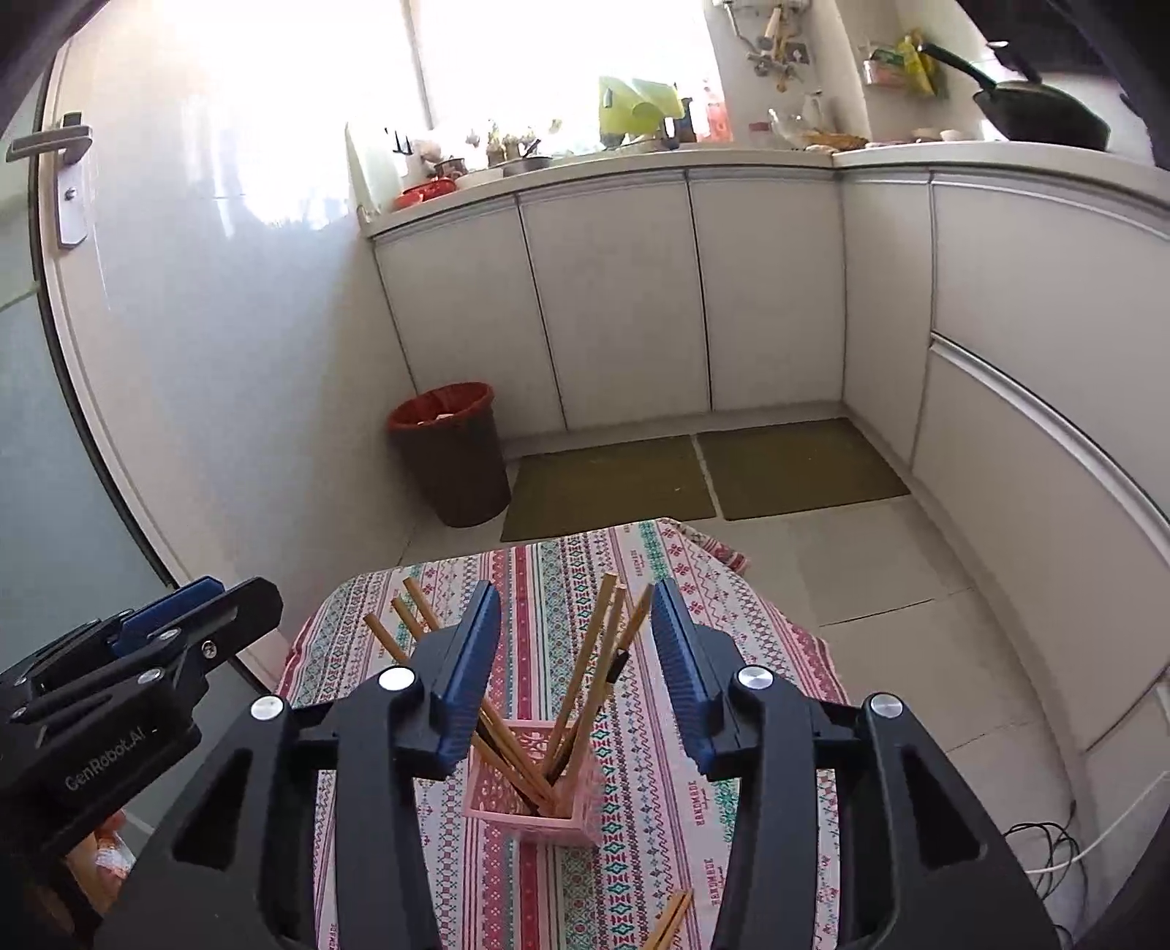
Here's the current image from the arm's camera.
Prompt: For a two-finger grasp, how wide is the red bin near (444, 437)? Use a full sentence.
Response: In reality, the red bin near (444, 437) is 232mm wide.

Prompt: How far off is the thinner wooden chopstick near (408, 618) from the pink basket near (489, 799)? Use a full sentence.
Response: The actual distance between the pink basket near (489, 799) and the thinner wooden chopstick near (408, 618) is close to 137mm.

